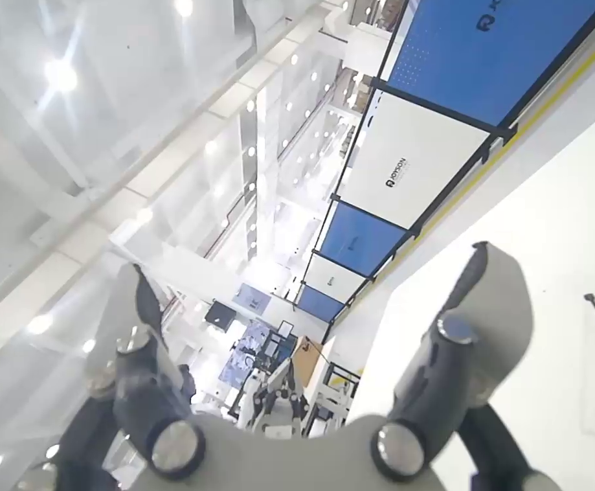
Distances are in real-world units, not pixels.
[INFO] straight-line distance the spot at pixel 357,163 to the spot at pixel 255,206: 471.2 centimeters
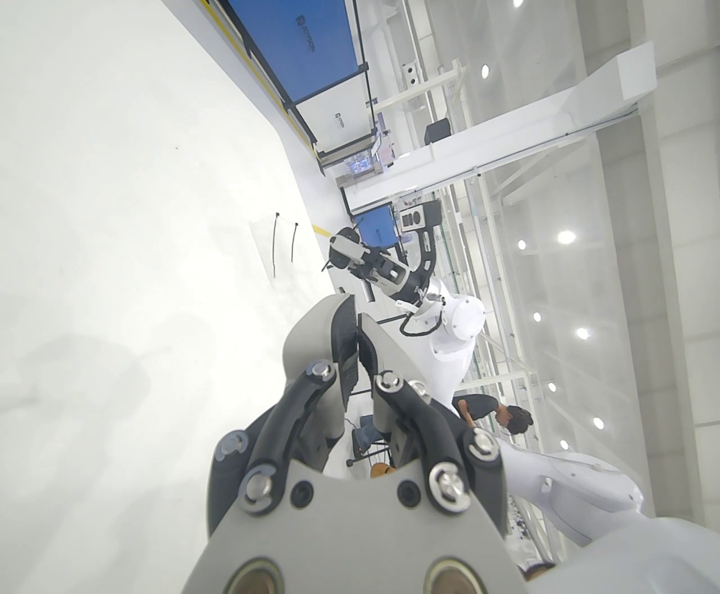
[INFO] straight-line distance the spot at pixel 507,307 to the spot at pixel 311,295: 488.9 centimeters
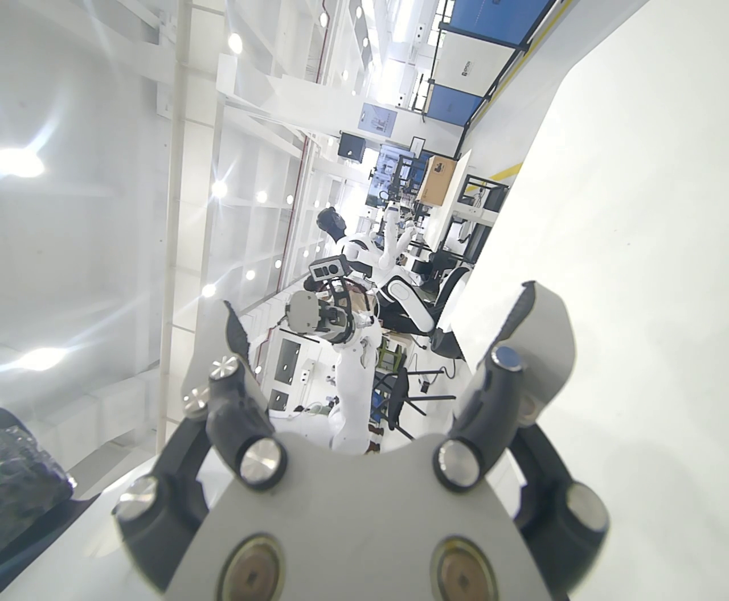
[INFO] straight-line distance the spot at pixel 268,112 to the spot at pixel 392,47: 283.9 centimeters
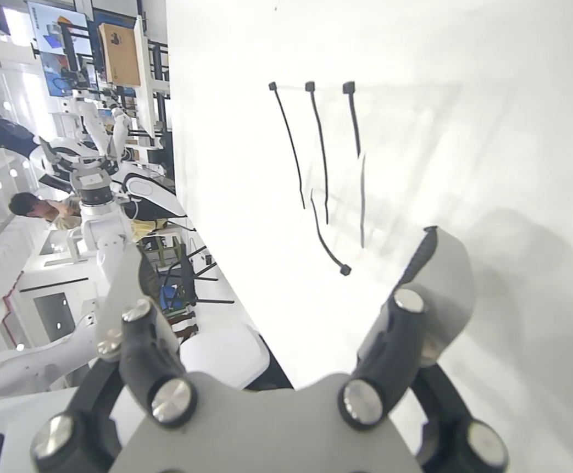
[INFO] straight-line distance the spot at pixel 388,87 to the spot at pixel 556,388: 15.9 centimeters
